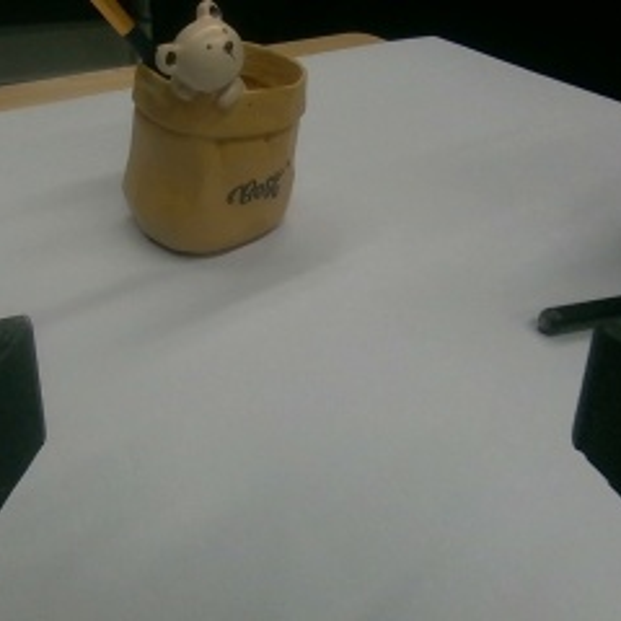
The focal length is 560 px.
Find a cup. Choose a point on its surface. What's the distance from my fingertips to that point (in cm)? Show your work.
Where the fingertips would meet: at (302, 348), depth ~ 11.4 cm
Cup: at (210, 174), depth ~ 24.0 cm
Ahead = object depth - fingertip depth = 24.0 - 11.4 = 12.6 cm
Right of the fingertips ~ -2.8 cm
Down from the fingertips ~ -6.6 cm
Straight-line distance = sqrt(ahead**2 + right**2 + down**2) = sqrt(12.6**2 + (-2.8)**2 + (-6.6)**2) = 14.5 cm
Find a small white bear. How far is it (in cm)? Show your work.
Location: (203, 58)
Edge pixels: (181, 33), (241, 94)
Size in pixels = sqrt((241 - 181)**2 + (94 - 33)**2) = 86 px
Real size ~ 3.1 cm
Distance from the camera = focal length * real size / size in pixels = 560 * 3.1 / 86 = 20.2 cm
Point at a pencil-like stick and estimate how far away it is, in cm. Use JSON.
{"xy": [138, 40], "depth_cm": 22.4}
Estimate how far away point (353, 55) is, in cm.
54.8
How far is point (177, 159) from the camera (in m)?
0.239
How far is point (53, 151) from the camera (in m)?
0.336
